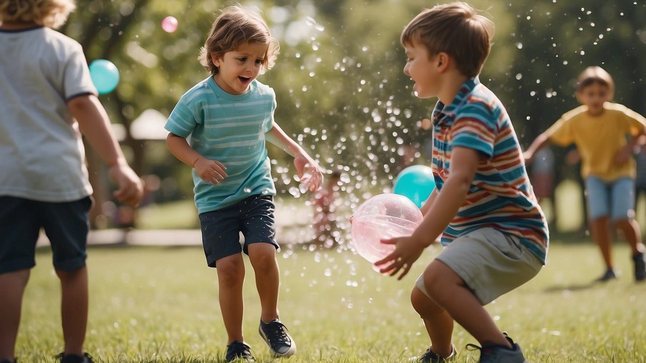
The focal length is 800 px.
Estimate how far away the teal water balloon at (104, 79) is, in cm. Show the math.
Edge pixels: (104, 59), (104, 94)
True span ≈ 33.2 cm
Span in the image = 94 − 59 = 35 px
Distance = focal length × true span / span in the image = 800 × 33.2 / 35 = 758.9 cm
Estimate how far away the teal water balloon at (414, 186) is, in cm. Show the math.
Edge pixels: (426, 165), (407, 197)
True span ≈ 25.5 cm
Span in the image = √((426 − 407)² + (197 − 165)²) = 37 px
Distance = focal length × true span / span in the image = 800 × 25.5 / 37 = 551.4 cm
